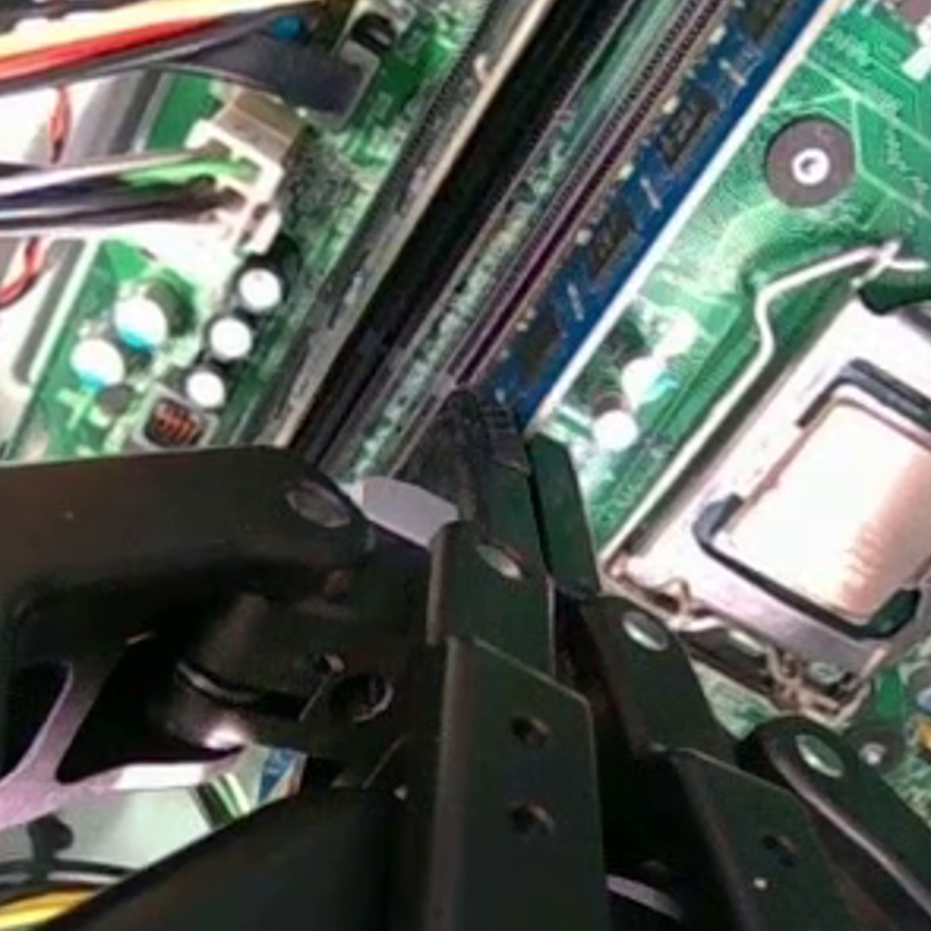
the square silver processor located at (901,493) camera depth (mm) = 188
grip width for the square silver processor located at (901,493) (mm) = 32
